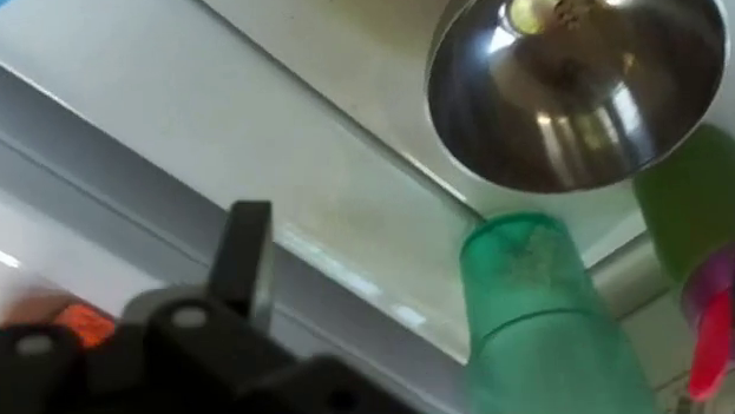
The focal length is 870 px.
Can you tell how far pixel (x=172, y=35) is from the camera in metres?
It's 0.398 m away.

Is the separation between pixel (x=25, y=299) and the camera under 0.3 m?
no

Give the depth of pixel (x=214, y=182) relative to the camera. I need it in metres.
The depth is 0.454 m.

